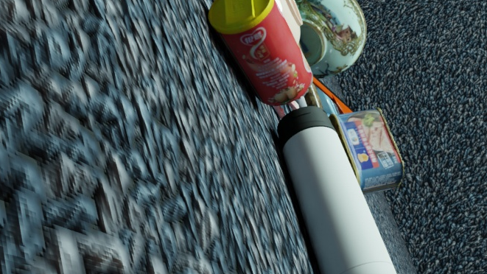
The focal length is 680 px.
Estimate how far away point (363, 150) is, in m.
0.736
